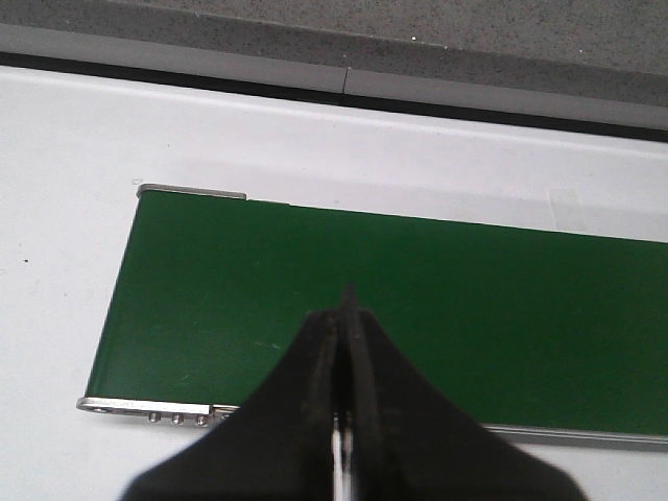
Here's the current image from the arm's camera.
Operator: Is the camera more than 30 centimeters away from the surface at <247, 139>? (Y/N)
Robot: Y
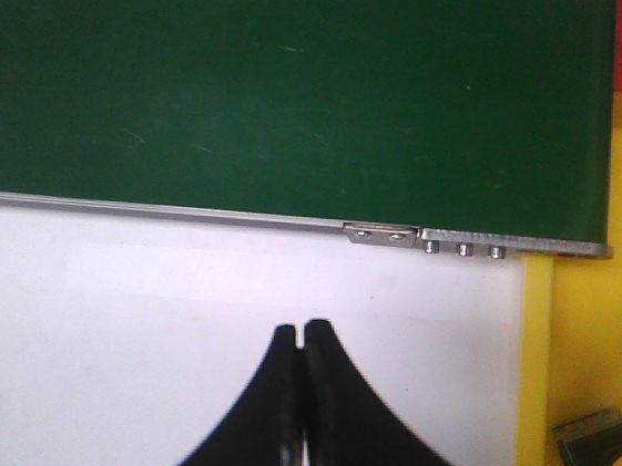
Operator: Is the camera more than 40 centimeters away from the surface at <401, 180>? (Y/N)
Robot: N
